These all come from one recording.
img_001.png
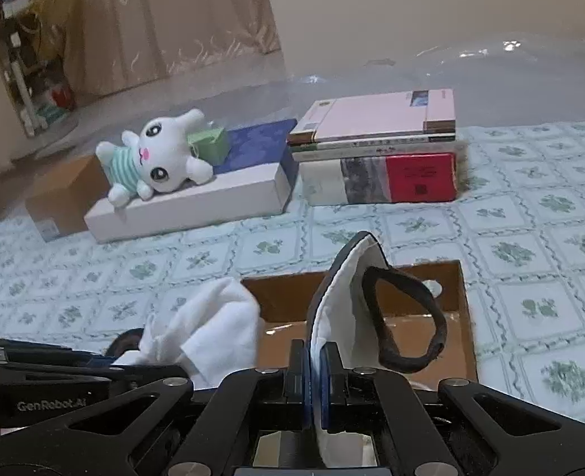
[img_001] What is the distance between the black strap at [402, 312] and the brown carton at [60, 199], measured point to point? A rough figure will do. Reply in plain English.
I'd say 26 inches.
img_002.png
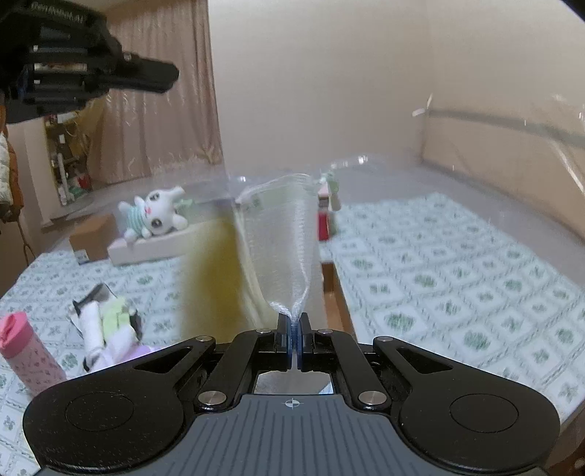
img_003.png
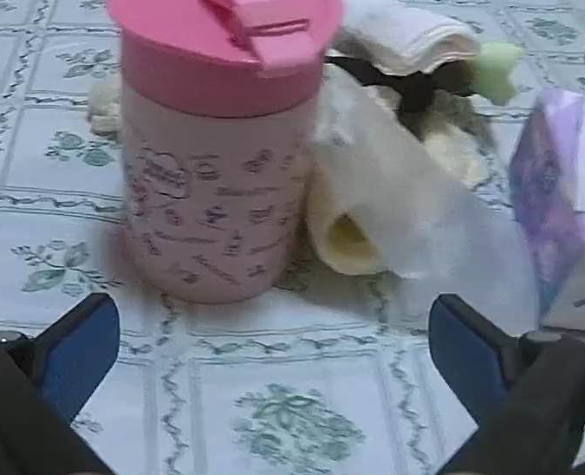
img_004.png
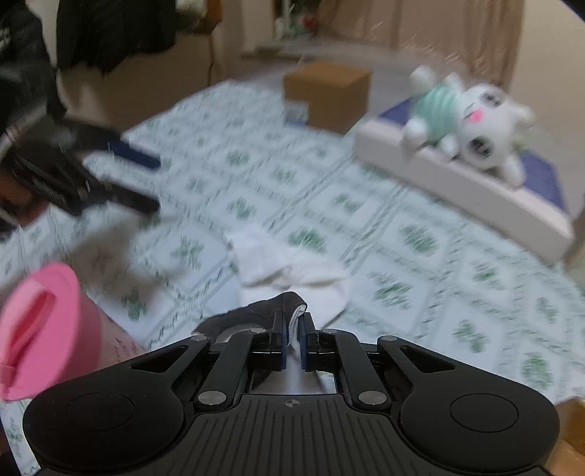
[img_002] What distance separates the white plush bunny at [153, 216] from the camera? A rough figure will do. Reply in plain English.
Maybe 25 inches.
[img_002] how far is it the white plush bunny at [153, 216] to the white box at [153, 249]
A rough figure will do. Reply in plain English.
It comes to 3 inches.
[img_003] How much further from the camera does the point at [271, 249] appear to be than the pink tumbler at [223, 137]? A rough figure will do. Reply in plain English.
Looks like 2 inches.
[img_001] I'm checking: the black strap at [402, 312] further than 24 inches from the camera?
No
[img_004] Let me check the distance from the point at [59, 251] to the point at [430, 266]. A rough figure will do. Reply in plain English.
Somewhere around 19 inches.
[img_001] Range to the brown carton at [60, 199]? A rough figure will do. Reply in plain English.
Roughly 29 inches.
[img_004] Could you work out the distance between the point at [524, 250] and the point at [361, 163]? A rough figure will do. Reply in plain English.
Around 11 inches, point to point.
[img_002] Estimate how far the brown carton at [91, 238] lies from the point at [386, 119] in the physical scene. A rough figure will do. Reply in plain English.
Close to 62 inches.
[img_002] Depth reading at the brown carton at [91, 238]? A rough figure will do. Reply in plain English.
Maybe 26 inches.
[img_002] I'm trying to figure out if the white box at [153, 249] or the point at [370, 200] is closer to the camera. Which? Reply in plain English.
The white box at [153, 249], by the look of it.
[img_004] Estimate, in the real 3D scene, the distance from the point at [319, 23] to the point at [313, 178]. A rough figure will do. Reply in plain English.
Just about 80 inches.
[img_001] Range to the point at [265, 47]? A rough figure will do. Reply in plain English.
It's 77 inches away.
